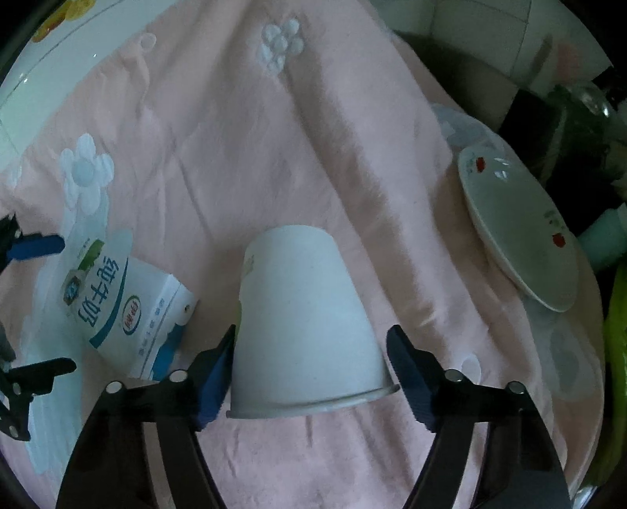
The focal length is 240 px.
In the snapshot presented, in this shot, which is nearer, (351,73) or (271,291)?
(271,291)

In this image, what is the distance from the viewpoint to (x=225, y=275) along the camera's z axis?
14.4 cm

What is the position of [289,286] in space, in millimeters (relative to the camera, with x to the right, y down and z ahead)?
(-8, 7, 88)

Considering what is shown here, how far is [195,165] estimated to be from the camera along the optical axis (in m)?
0.158

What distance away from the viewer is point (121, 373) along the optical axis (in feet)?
0.270

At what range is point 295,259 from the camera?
0.096m

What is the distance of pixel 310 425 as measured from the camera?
108 millimetres

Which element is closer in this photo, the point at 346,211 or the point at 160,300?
the point at 160,300

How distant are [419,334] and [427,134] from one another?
0.462 feet

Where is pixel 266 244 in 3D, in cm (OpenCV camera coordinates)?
(-2.0, -1.0, 10.5)

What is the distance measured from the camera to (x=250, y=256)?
108mm

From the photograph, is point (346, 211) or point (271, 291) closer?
point (271, 291)

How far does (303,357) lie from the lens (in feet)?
0.234

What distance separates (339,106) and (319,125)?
0.058 ft

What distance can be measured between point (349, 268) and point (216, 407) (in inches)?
4.00

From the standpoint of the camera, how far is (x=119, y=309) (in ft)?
0.305

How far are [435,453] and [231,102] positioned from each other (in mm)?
207
